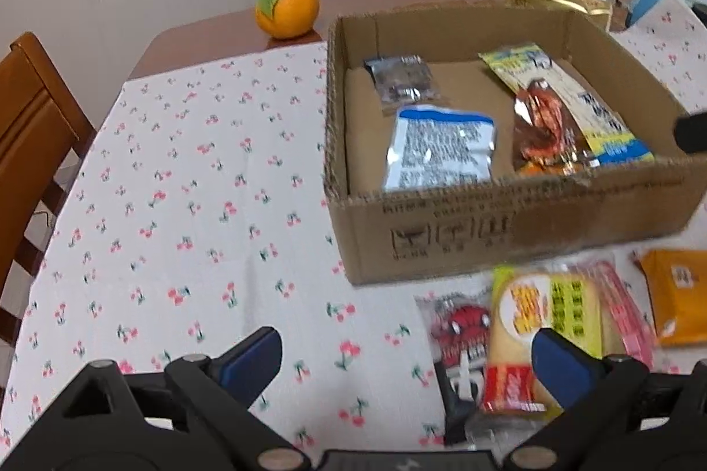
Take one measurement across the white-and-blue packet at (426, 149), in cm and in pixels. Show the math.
True span: about 7.2 cm
Edge pixels: (390, 146), (491, 156)
Apparent span = sqrt((491 - 390)^2 + (156 - 146)^2) = 101 px
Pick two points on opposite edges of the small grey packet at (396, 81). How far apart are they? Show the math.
True span: about 5.2 cm
Edge pixels: (374, 88), (431, 72)
Apparent span = sqrt((431 - 374)^2 + (88 - 72)^2) = 59 px
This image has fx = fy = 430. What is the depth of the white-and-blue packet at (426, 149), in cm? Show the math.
Distance from the camera = focal length * true span / apparent span = 430 * 7.2 / 101 = 30.7 cm
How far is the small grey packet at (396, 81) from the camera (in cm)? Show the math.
Distance from the camera = focal length * true span / apparent span = 430 * 5.2 / 59 = 37.9 cm
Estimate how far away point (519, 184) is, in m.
0.21
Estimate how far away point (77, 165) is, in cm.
35.8
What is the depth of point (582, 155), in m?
0.28
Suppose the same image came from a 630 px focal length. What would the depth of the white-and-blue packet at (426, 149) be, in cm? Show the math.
Distance from the camera = focal length * true span / apparent span = 630 * 7.2 / 101 = 44.9 cm
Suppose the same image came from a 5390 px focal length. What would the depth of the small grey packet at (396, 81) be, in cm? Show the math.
Distance from the camera = focal length * true span / apparent span = 5390 * 5.2 / 59 = 475.1 cm
